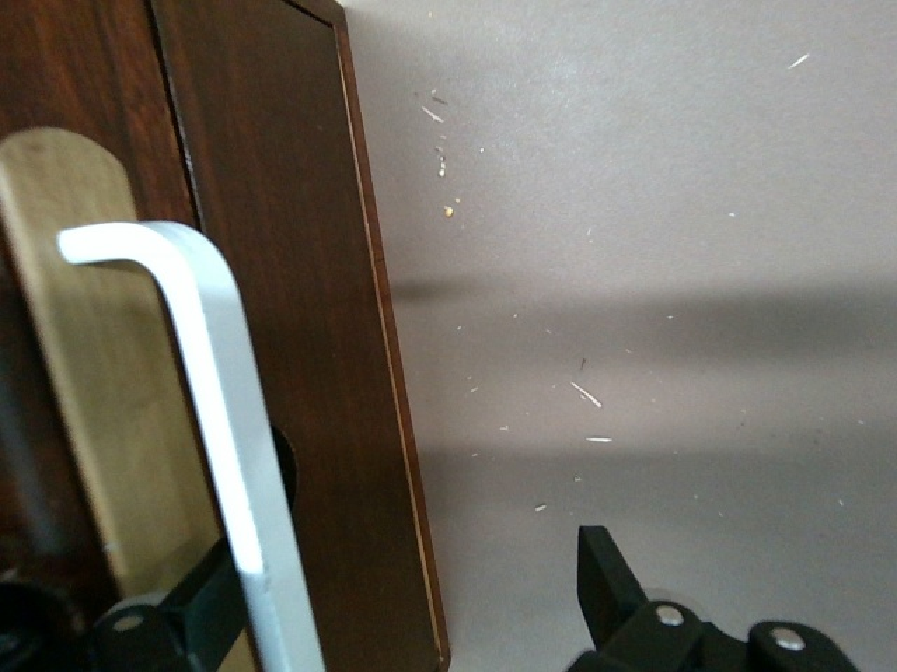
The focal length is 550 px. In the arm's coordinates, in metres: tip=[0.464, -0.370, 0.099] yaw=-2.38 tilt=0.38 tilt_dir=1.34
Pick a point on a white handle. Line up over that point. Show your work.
White handle: pixel (226, 420)
Spot straight below the gripper: (498, 413)
Offset right in the picture ≈ -0.020 m
Offset up in the picture ≈ 0.060 m
Picture right, in the arm's axes = (cos(yaw), sin(yaw)) = (cos(-2.38), sin(-2.38)) = (-0.724, -0.690)
Picture up, in the arm's axes = (-sin(yaw), cos(yaw)) = (0.690, -0.724)
Move = offset right × picture right + offset up × picture up = -0.020 × (-0.724, -0.690) + 0.060 × (0.690, -0.724) = (0.056, -0.030) m
New position = tip + move = (0.464, -0.370) + (0.056, -0.030) = (0.520, -0.400) m
Length of the move = √(0.056² + (-0.030)²) = 0.064 m
Already lined up (within 0.02 m)? 0.064 ≥ 0.02, so no
